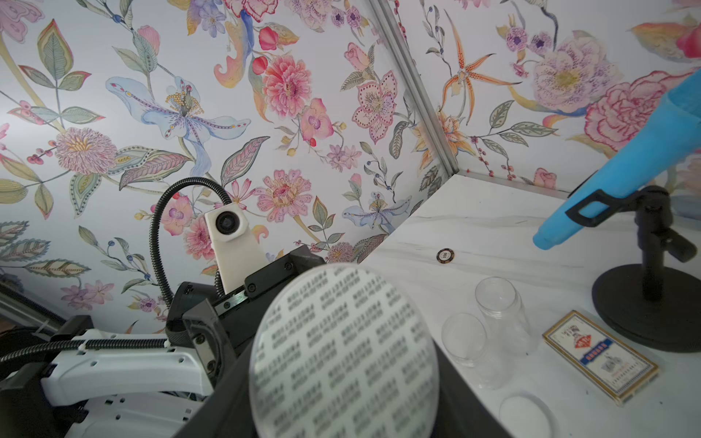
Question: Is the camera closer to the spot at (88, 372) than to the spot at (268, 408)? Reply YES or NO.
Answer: NO

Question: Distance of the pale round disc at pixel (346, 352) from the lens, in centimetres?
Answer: 7

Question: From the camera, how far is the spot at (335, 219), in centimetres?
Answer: 76

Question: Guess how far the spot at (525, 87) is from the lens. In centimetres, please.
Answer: 46

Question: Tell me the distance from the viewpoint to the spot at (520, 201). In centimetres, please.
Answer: 56

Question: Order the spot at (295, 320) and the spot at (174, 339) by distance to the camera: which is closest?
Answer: spot at (295, 320)

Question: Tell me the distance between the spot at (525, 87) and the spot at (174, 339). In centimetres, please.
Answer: 66

